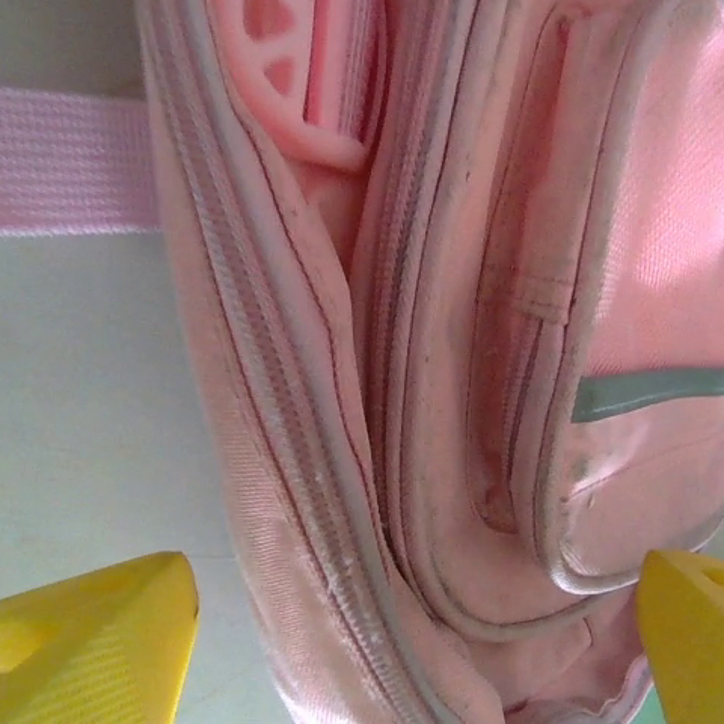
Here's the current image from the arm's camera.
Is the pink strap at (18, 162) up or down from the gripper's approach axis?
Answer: up
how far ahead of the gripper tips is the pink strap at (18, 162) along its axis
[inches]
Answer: 1.6 in
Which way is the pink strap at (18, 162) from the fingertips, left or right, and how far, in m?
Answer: 0.071 m to the left
